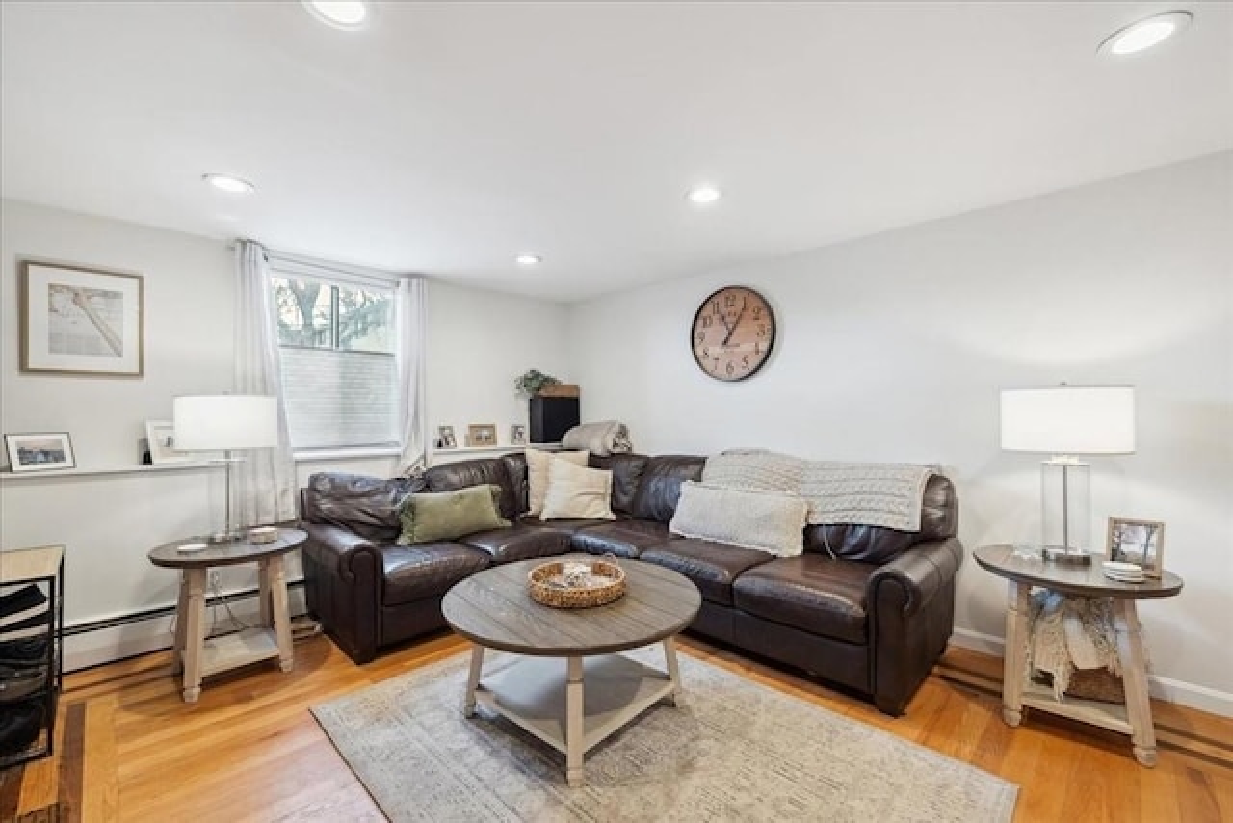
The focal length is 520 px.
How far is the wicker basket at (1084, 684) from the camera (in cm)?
202.9
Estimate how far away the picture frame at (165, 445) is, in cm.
284.6
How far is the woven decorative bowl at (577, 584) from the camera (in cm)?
206.1
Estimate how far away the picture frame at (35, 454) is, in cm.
252.0
